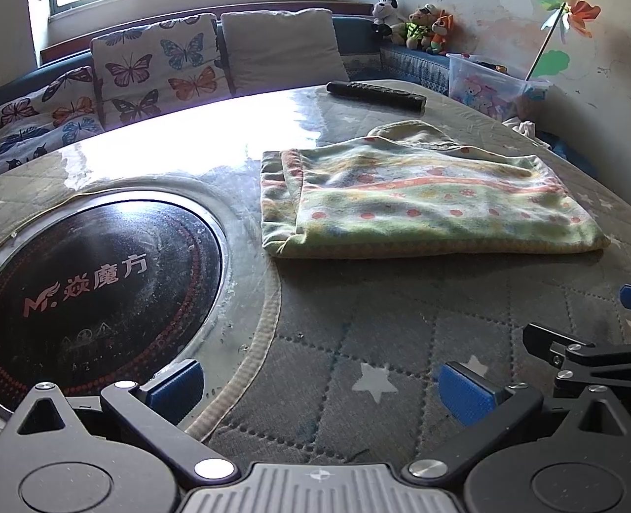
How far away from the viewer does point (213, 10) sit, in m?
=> Estimated at 1.883 m.
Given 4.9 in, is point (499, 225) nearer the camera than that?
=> No
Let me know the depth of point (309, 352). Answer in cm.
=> Estimated at 19.0 cm.
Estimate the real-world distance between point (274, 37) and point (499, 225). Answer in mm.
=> Approximately 1745 mm.
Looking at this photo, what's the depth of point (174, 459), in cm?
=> Around 6.2 cm.
